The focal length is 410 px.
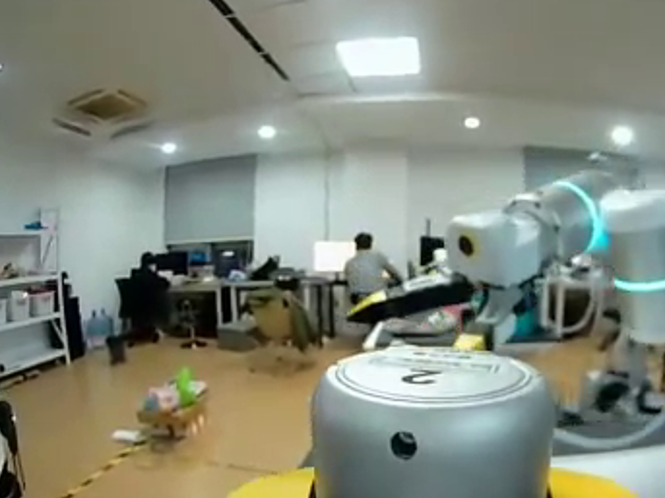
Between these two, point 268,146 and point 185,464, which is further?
point 268,146

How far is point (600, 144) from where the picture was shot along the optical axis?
13.669 ft

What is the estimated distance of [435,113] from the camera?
399.3cm

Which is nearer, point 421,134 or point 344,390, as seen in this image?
point 344,390

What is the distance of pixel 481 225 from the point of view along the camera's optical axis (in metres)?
0.374

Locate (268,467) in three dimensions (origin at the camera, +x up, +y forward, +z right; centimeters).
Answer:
(-110.6, 191.1, -38.8)

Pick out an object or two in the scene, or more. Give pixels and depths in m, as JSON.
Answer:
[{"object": "silver inspection probe", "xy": [433, 444], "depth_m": 0.062}]

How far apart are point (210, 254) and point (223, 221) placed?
46.3 centimetres

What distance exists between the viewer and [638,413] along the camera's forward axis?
4.628ft

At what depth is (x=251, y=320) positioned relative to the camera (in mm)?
4665

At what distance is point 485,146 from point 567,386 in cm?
301.4

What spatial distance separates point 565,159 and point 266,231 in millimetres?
3763

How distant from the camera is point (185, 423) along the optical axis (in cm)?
226.9

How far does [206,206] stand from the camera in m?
5.330

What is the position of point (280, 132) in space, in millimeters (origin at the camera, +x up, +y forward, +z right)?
(1348, 4666, -654)

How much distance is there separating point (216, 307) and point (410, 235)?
2.615m

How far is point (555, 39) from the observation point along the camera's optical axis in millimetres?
2368

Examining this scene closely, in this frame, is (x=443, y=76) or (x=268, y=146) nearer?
(x=443, y=76)
